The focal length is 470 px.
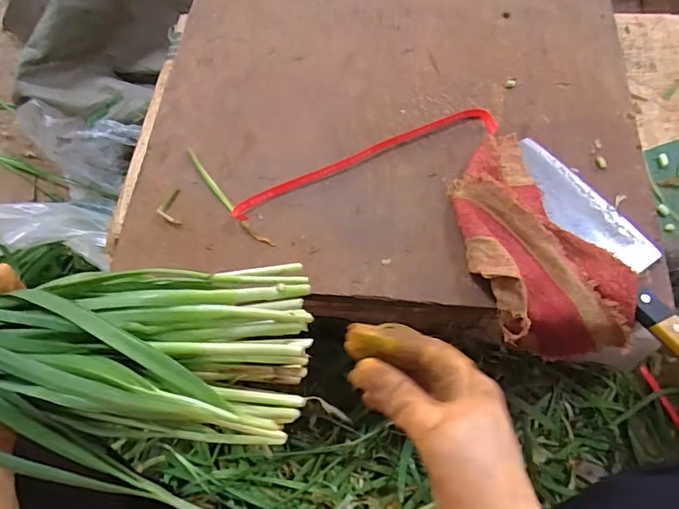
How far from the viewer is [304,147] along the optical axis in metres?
0.508

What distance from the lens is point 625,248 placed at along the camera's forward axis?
0.437 meters

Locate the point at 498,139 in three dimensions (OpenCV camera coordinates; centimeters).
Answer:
(16.6, -12.0, 49.5)

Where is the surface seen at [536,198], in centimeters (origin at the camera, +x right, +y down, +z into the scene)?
(19.1, -5.4, 46.0)

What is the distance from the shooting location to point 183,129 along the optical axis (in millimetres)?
526

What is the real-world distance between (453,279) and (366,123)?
0.198 meters

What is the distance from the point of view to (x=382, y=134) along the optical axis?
504mm

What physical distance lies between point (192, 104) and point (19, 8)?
0.562 m

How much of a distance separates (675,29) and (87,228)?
810 millimetres

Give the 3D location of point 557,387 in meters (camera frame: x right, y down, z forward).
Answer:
(0.316, 0.192, 0.685)

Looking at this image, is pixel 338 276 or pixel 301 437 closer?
pixel 338 276

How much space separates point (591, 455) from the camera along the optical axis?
0.710 metres

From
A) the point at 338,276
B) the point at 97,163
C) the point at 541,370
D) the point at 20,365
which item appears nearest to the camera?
the point at 20,365

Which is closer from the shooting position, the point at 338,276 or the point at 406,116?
the point at 338,276

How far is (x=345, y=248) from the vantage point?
0.457m

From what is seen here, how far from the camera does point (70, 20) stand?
0.782 m

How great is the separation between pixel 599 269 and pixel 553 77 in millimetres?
237

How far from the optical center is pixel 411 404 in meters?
0.283

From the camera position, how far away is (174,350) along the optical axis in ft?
0.869

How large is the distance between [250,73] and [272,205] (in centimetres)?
18.4

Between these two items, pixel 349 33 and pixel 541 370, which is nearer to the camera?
pixel 349 33

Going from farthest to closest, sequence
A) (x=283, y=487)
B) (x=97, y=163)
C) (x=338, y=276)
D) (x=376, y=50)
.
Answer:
(x=97, y=163), (x=283, y=487), (x=376, y=50), (x=338, y=276)

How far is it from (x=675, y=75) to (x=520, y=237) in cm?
29.7
